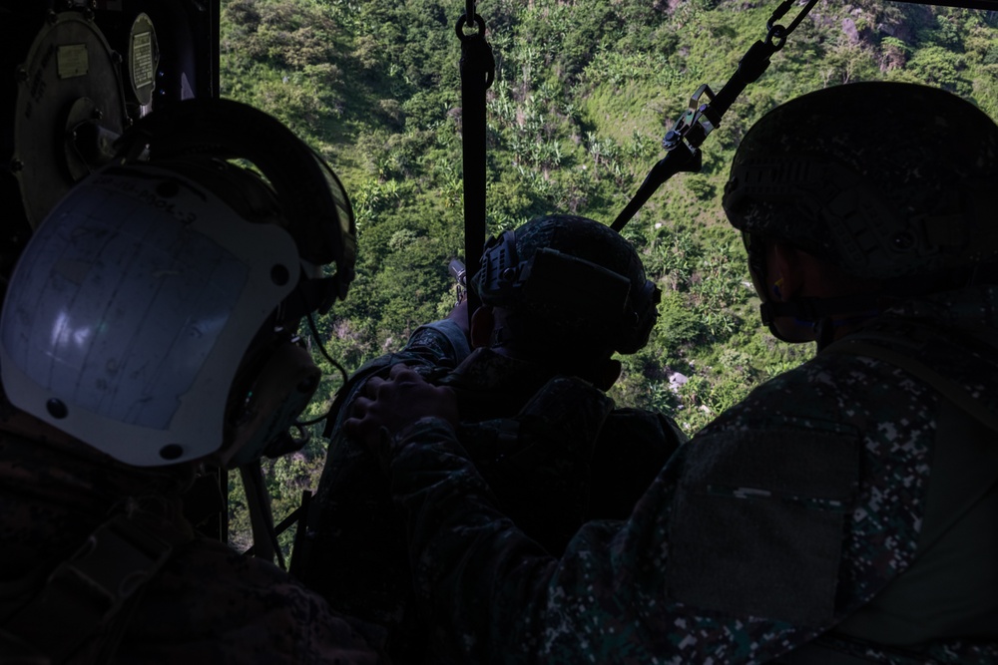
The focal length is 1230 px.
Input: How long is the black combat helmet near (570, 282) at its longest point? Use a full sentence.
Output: At full length, the black combat helmet near (570, 282) measures close to 0.25 m.
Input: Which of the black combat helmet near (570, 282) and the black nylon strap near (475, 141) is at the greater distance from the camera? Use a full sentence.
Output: Looking at the black combat helmet near (570, 282) and the black nylon strap near (475, 141), the one further back is the black nylon strap.
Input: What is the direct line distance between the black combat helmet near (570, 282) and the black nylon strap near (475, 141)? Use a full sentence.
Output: Going straight from the black combat helmet near (570, 282) to the black nylon strap near (475, 141) covers 0.45 m.
